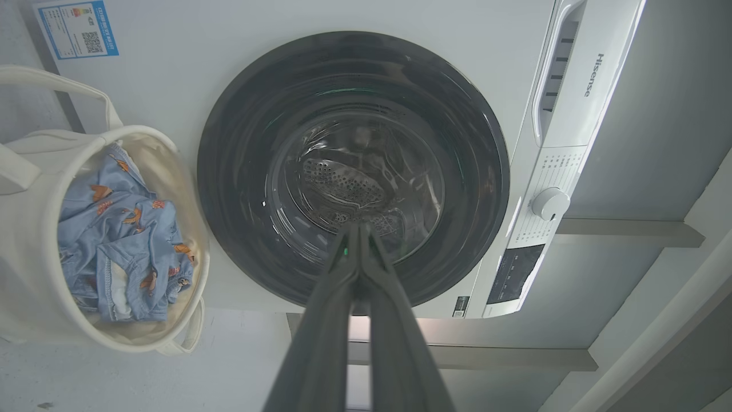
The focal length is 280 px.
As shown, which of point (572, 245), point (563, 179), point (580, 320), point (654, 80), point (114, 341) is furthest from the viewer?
point (580, 320)

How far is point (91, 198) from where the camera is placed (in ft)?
1.117

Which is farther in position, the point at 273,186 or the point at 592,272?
the point at 592,272

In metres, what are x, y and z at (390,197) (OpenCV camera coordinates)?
(0.050, -0.001, 0.512)

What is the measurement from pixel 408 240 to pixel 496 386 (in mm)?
2362

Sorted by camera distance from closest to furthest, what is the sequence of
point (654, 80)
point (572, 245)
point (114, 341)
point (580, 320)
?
point (114, 341), point (654, 80), point (572, 245), point (580, 320)

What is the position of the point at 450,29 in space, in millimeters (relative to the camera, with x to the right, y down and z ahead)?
(109, -211, 348)

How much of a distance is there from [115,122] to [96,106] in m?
0.138

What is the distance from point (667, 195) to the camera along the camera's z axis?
1.389 meters

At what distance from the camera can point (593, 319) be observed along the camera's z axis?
1.826 m

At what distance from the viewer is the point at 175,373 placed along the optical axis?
724 millimetres

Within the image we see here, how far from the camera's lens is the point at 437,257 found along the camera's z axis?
1.643 ft

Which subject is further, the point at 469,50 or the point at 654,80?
the point at 654,80

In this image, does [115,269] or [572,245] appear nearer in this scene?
[115,269]

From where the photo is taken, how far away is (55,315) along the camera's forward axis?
0.276 meters

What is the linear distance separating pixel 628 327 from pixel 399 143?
2.273 meters

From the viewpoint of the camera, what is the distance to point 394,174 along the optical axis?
482 millimetres

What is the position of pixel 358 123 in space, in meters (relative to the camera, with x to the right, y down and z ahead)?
(-0.007, -0.115, 0.432)

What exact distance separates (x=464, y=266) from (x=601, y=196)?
1.413 metres

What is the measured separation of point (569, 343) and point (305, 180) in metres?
2.416

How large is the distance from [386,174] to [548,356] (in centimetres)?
234.8

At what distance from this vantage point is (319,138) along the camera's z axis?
457 mm

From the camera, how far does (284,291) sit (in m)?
0.538
